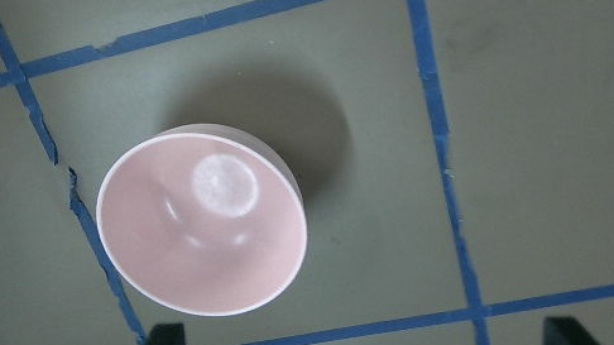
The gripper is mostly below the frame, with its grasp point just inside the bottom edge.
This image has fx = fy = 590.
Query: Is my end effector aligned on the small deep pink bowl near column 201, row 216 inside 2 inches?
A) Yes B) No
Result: B
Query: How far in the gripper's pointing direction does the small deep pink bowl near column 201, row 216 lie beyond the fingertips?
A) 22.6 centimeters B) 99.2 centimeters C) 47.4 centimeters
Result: A
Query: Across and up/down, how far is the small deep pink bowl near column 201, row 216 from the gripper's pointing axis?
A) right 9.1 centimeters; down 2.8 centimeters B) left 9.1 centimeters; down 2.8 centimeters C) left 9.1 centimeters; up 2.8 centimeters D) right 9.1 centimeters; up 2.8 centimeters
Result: B
